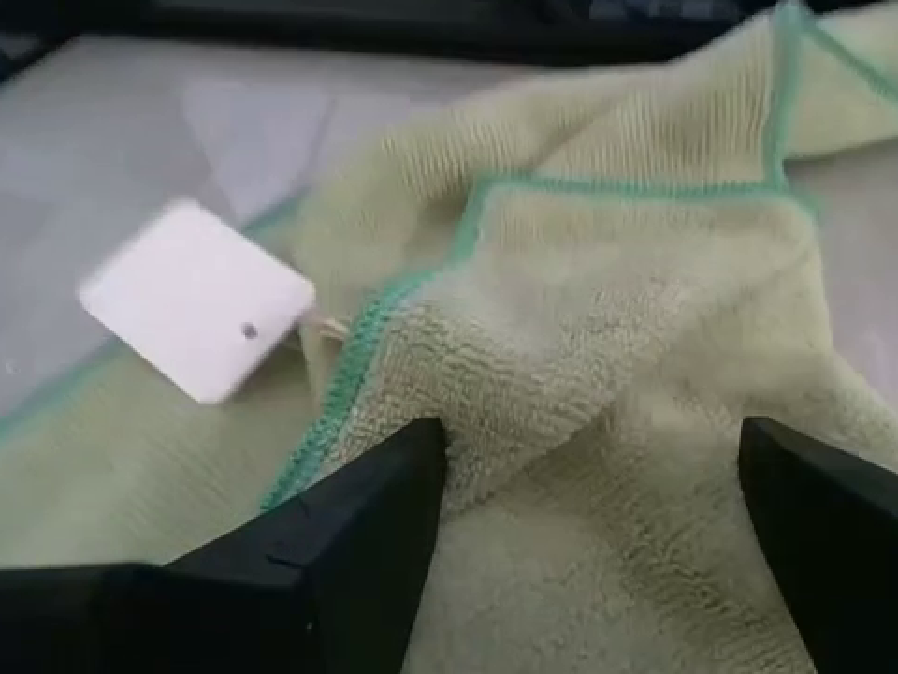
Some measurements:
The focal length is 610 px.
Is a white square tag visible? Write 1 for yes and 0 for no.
1
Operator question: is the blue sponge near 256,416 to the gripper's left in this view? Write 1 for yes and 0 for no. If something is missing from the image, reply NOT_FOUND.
NOT_FOUND
